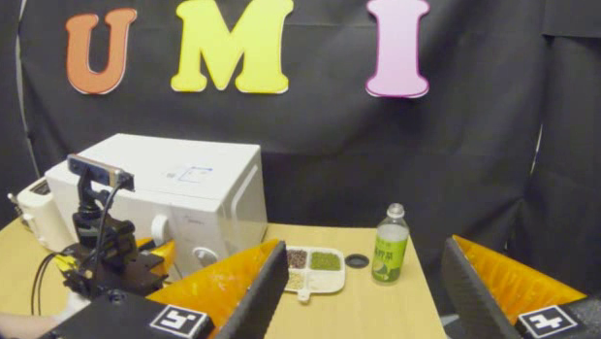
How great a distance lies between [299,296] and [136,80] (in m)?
0.811

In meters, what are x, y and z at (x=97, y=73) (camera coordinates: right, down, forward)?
(-0.708, -0.321, 0.838)

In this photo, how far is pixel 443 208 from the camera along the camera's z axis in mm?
850

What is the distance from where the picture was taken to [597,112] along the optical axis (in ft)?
1.505

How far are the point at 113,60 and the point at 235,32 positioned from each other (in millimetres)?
435

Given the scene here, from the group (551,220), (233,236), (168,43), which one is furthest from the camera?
(168,43)

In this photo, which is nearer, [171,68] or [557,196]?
[557,196]

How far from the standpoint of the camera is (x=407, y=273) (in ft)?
2.002

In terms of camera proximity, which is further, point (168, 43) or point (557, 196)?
point (168, 43)

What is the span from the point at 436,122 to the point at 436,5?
0.361m

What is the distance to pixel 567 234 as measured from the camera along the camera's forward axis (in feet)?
1.884

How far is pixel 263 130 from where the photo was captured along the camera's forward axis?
0.851 meters

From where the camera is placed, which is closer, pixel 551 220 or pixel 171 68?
pixel 551 220

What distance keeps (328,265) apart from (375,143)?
38.5 centimetres

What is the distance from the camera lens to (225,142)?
87.9cm

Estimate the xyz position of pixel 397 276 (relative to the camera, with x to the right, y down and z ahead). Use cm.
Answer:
(18.4, 25.1, 57.3)

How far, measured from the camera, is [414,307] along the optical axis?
514mm

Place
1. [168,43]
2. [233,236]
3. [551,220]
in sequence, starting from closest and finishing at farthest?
[233,236]
[551,220]
[168,43]

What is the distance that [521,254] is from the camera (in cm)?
77.0

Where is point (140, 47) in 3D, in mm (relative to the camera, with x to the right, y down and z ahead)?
(-512, -390, 790)

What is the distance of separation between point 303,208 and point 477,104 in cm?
60.0

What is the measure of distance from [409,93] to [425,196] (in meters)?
0.341

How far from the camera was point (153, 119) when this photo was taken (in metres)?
0.875
